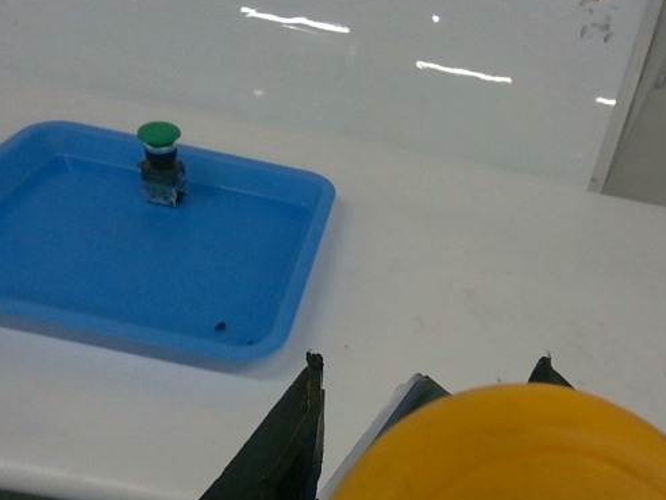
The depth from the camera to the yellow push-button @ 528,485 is 6.3 cm.
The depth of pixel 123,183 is 57.1 cm.
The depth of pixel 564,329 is 48.9 cm.
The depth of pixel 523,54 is 66.8 cm.
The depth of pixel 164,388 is 38.9 cm.
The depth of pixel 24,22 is 72.2 cm.
